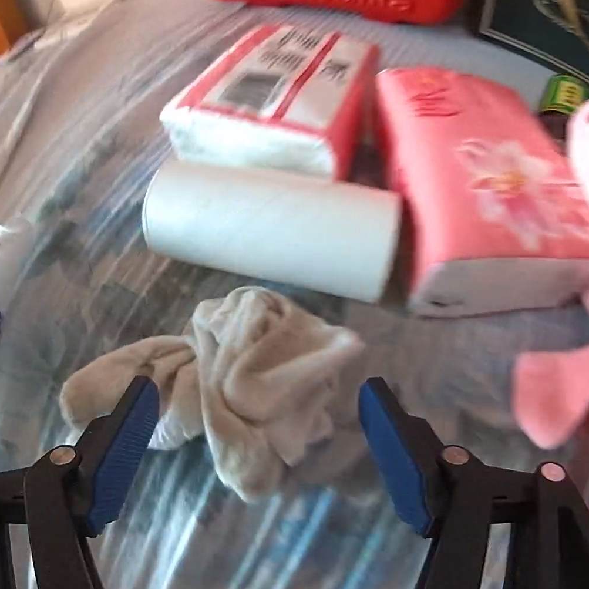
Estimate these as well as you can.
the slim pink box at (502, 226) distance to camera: 100 mm.
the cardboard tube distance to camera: 126 mm.
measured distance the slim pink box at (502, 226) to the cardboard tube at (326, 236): 63 mm.
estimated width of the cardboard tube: 42 mm.
